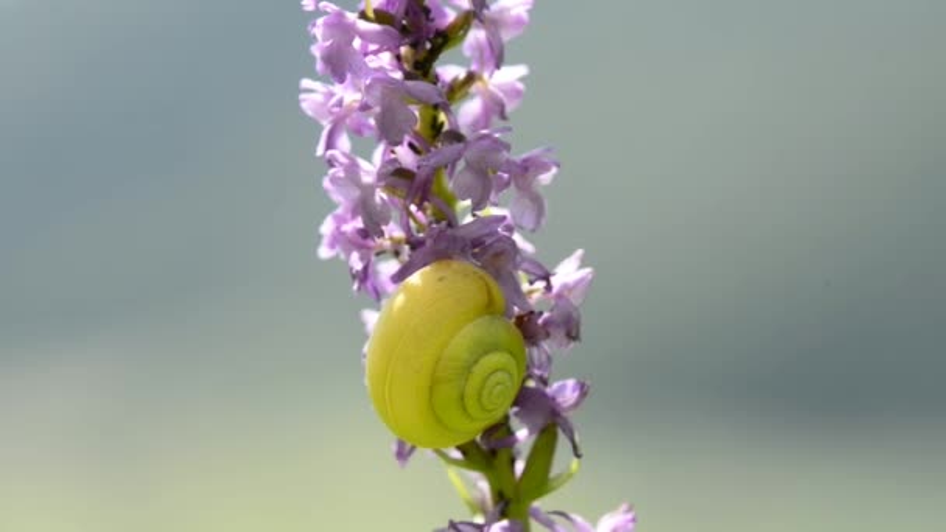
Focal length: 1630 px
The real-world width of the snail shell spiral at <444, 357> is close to 1.7 cm.
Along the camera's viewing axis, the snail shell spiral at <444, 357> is 17.4 cm out.
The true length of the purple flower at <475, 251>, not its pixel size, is 1.1 cm.
